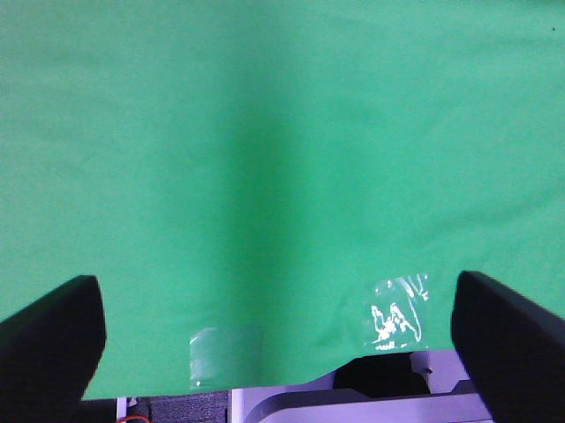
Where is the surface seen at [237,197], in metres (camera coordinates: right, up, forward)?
(-0.035, -0.004, 0.351)

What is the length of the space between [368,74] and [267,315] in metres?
0.217

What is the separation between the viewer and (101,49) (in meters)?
0.326

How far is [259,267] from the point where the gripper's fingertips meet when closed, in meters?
0.239

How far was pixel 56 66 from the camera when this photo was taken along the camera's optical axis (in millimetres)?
322

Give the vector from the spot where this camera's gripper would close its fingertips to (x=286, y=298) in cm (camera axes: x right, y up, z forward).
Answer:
(0.5, -5.7, 24.2)

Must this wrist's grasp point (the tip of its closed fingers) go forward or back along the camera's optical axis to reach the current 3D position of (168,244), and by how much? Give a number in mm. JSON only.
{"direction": "forward", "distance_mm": 222}

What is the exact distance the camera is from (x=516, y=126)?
0.387 m

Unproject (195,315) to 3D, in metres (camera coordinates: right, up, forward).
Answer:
(-0.068, -0.099, 0.349)

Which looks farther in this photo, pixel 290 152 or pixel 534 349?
pixel 290 152

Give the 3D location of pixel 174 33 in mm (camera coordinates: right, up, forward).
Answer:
(-81, 121, 334)

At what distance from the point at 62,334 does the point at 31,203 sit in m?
0.264

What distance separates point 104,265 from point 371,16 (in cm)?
29.0

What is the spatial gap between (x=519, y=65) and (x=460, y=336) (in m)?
0.343

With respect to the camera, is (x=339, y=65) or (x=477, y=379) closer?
(x=477, y=379)

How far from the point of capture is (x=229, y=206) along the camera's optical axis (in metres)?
0.350

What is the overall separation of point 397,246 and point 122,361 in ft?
0.794

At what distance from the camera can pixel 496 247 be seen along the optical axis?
39.2 cm

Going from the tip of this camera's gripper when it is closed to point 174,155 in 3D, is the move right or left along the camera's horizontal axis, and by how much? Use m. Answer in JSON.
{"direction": "left", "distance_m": 0.083}

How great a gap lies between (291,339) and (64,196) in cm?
21.2

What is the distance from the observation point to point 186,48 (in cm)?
33.7

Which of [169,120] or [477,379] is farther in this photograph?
[169,120]

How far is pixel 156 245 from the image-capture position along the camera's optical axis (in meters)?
0.342

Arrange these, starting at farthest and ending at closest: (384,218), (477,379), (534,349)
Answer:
1. (384,218)
2. (477,379)
3. (534,349)

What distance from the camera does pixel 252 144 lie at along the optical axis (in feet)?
1.150

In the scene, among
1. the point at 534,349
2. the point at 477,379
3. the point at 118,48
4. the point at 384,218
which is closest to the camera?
the point at 534,349

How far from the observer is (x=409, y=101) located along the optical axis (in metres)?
0.369
